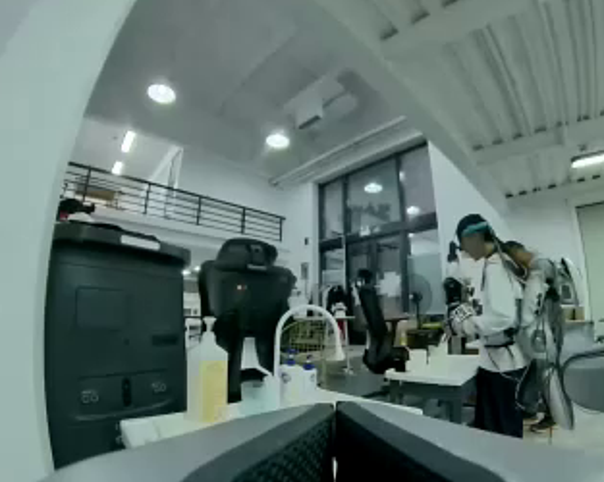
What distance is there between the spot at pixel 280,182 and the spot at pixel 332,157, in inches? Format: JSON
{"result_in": 66.6}
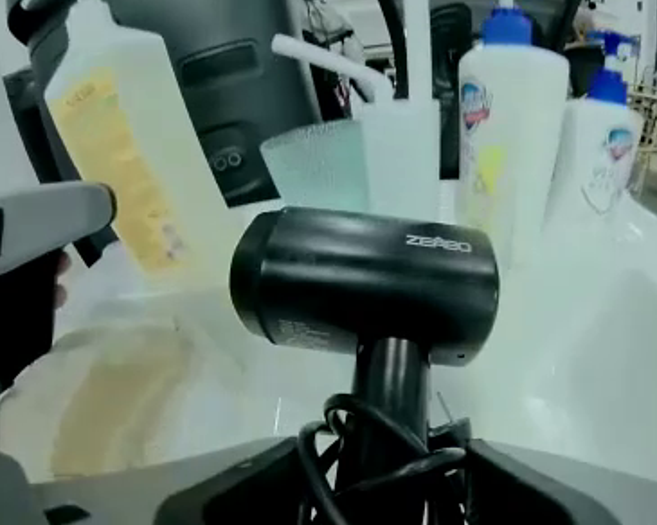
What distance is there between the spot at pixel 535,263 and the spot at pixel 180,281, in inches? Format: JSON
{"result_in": 12.2}
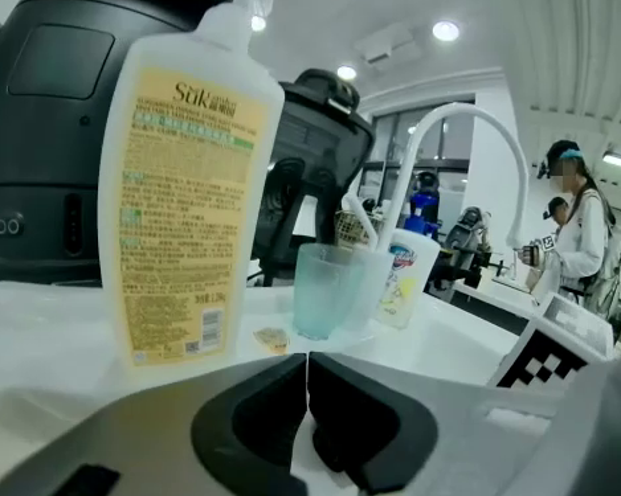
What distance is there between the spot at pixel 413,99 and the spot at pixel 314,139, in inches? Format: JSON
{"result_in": 230.5}
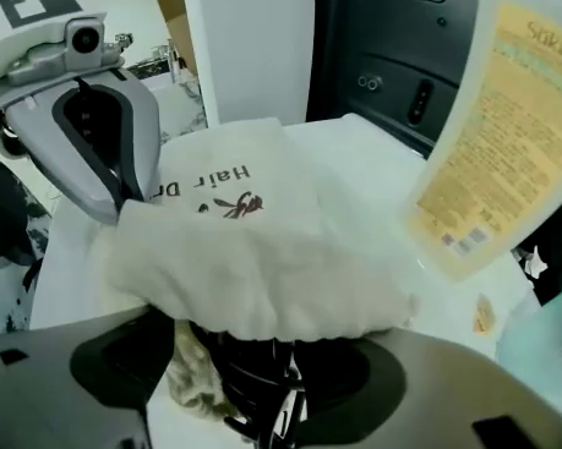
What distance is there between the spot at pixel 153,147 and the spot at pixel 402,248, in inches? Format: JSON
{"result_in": 8.5}
